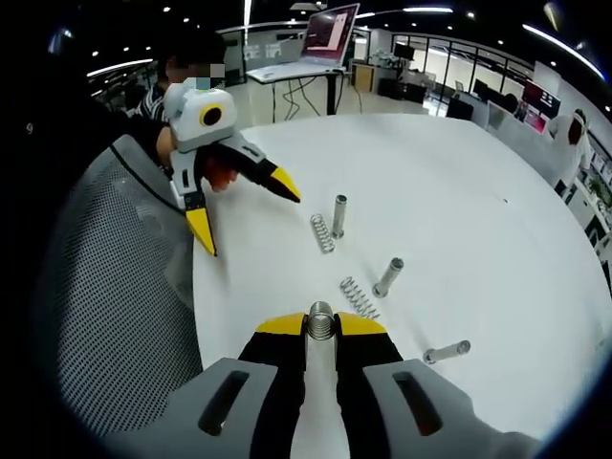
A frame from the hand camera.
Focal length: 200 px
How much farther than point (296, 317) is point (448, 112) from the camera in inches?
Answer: 113.8 inches
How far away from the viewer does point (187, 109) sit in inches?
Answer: 5.9 inches
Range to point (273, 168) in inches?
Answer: 9.4 inches
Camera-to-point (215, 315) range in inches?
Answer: 7.2 inches
